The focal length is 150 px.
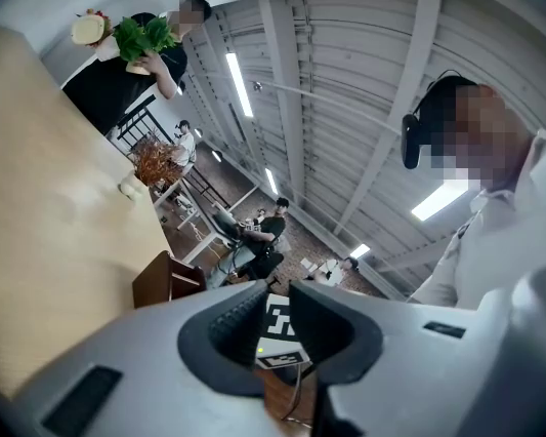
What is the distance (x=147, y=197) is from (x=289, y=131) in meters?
2.47

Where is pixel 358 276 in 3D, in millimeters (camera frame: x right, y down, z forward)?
(2526, 1787, 4188)

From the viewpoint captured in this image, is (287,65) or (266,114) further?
(266,114)

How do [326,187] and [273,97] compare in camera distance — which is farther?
[326,187]

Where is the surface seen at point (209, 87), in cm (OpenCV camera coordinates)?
(-201.8, -396.8, 363.8)

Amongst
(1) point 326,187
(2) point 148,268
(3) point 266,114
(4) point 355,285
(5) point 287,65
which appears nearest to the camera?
(2) point 148,268

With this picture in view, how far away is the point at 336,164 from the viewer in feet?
8.90

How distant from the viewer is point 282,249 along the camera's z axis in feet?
9.34

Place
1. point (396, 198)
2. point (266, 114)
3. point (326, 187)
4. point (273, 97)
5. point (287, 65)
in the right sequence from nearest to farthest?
point (287, 65), point (396, 198), point (273, 97), point (266, 114), point (326, 187)

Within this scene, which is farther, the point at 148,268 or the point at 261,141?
the point at 261,141

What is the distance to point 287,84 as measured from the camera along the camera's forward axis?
1682 mm

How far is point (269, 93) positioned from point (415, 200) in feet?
10.28

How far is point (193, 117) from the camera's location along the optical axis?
4665mm

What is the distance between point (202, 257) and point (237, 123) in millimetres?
3497

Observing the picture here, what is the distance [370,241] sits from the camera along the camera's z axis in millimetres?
3680

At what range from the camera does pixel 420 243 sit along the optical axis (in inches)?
87.30

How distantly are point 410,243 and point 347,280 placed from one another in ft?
7.22

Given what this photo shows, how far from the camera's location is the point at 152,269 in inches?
9.91

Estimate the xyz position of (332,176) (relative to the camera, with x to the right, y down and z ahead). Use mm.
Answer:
(1269, -878, 3084)

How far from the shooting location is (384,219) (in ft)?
8.71

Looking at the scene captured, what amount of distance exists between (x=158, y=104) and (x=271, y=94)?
404.6cm

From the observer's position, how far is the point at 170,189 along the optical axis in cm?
197.0

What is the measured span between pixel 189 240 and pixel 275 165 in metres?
3.43
